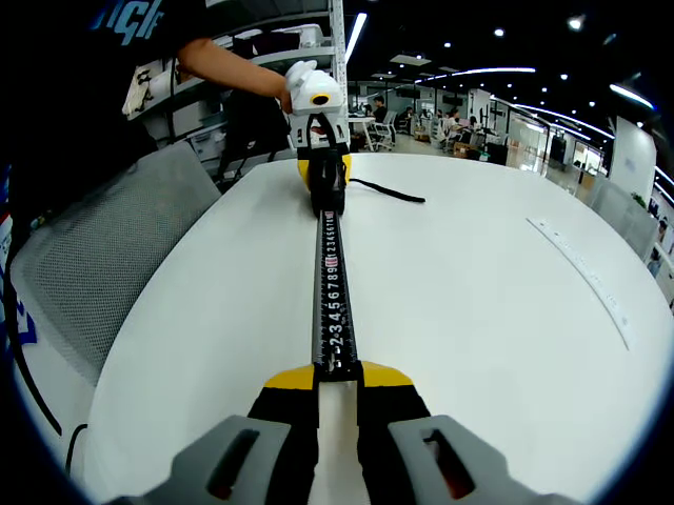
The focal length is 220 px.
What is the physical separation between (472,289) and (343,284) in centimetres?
11.8

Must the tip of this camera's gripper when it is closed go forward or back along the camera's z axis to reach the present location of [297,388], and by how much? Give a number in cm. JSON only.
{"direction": "back", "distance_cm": 4.5}

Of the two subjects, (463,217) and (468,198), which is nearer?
(463,217)

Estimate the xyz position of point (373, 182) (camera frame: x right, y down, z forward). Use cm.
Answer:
(6.1, -14.9, 40.1)

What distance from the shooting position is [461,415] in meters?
0.097

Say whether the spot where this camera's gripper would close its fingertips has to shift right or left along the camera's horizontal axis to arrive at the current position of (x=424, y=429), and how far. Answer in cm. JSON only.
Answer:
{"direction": "right", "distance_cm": 2.3}

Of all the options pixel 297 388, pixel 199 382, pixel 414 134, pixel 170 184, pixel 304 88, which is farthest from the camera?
pixel 414 134

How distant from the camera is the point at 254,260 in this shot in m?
0.227

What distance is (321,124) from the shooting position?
11.66 inches

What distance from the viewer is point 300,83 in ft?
0.799

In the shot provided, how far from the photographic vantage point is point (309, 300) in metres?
0.180

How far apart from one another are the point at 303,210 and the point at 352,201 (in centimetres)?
7.5

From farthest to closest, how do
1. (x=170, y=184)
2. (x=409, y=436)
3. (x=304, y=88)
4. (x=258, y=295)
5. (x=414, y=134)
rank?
(x=414, y=134) > (x=170, y=184) > (x=304, y=88) > (x=258, y=295) > (x=409, y=436)

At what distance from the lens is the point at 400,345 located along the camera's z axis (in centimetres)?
14.3

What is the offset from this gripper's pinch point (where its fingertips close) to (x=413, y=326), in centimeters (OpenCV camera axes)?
(4.9, -1.3, 2.9)

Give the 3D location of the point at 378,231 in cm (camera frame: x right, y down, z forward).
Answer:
(4.4, -3.5, 25.9)

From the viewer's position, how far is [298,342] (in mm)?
149

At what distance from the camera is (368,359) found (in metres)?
0.135

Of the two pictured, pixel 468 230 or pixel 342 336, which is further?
pixel 468 230

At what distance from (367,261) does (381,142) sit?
173.82 inches

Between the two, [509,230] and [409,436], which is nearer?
[409,436]

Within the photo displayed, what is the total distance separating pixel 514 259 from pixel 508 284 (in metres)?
0.054

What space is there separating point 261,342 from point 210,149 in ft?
4.981

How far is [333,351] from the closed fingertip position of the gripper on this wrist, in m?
0.011

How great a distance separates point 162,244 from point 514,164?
5.758 meters

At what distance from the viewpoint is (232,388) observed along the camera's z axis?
4.64 inches

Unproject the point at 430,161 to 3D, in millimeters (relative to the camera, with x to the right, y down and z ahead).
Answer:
(255, -287, 558)
